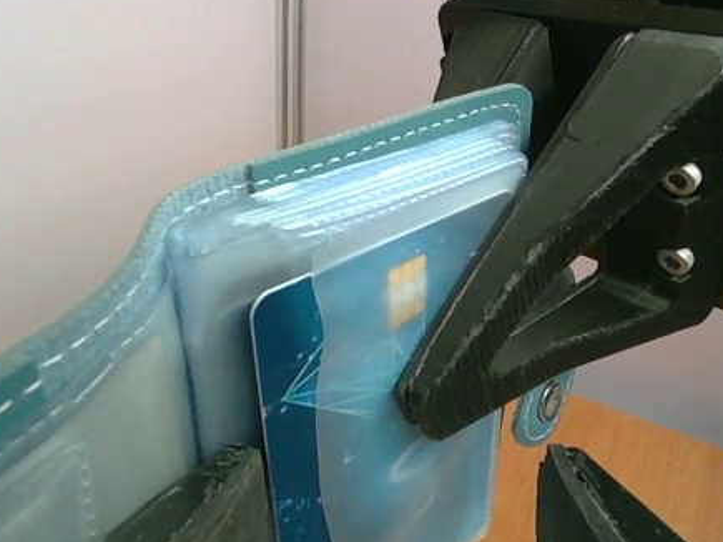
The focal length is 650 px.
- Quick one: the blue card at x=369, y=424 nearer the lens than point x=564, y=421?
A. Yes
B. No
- A.
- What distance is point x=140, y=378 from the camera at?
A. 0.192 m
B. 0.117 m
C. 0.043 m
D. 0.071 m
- D.
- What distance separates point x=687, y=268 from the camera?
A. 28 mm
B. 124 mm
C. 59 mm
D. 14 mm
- B.
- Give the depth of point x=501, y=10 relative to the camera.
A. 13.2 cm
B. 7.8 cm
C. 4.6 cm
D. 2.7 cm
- A.
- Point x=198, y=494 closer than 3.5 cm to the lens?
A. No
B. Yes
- A.
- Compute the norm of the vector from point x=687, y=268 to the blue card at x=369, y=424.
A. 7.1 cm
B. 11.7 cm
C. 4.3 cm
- A.
